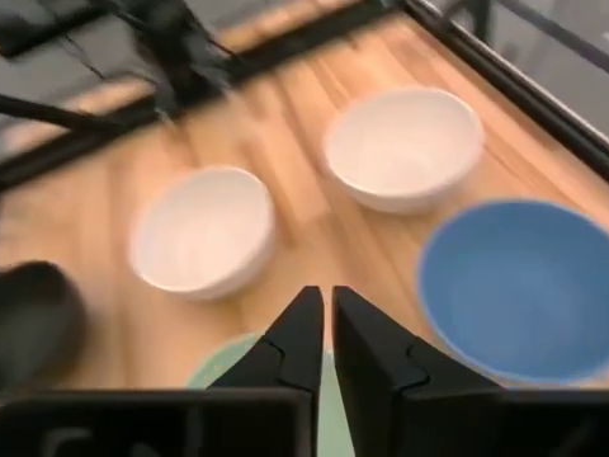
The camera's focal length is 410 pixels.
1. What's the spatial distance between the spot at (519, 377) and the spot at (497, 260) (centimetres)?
10.4
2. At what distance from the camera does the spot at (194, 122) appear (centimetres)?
63.6
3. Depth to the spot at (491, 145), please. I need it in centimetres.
47.5
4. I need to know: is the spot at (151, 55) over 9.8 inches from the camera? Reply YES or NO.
YES
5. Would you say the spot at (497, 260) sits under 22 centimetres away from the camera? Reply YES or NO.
NO
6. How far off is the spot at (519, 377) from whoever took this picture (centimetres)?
30.0
